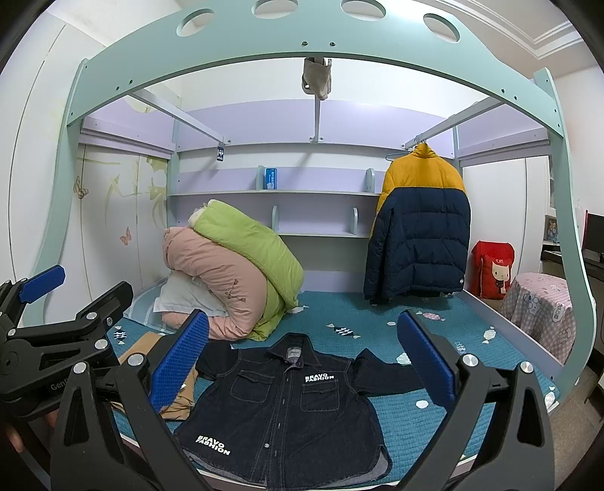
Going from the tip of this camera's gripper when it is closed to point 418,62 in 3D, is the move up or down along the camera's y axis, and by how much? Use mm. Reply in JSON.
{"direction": "up", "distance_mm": 453}

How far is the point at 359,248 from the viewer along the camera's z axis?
1.375 meters

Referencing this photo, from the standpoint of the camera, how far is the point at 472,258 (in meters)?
1.312

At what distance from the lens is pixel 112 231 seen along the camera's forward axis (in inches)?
33.22

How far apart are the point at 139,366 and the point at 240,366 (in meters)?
0.756

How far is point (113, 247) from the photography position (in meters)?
0.855

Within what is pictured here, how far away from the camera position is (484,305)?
0.920 metres

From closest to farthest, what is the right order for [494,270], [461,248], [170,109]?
[170,109] → [461,248] → [494,270]

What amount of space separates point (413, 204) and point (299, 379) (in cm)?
88.8

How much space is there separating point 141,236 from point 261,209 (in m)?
0.718

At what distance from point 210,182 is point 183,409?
49.35 inches

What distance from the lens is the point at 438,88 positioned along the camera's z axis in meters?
1.126

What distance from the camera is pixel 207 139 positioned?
4.193 ft

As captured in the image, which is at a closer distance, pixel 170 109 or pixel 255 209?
pixel 170 109

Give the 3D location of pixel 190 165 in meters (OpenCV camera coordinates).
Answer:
(-0.730, -0.533, 1.352)

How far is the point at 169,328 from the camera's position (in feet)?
2.836

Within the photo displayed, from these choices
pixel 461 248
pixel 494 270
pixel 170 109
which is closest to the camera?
pixel 170 109

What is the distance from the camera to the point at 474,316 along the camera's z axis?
0.956 meters

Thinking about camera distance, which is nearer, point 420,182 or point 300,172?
point 420,182

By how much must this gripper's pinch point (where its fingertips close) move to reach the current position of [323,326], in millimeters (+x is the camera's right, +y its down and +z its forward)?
(101, 331, 886)

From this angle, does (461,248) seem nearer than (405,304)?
Yes

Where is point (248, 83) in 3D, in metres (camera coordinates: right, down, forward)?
(-0.344, -1.052, 1.211)

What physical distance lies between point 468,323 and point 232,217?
1.279 meters

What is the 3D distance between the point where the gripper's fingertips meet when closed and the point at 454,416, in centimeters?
9.8

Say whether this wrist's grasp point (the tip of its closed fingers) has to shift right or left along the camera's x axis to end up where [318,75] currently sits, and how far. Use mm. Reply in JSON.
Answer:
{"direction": "right", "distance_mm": 42}

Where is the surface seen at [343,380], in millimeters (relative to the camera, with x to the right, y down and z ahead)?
(134, 423, 641)

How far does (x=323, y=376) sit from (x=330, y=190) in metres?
0.989
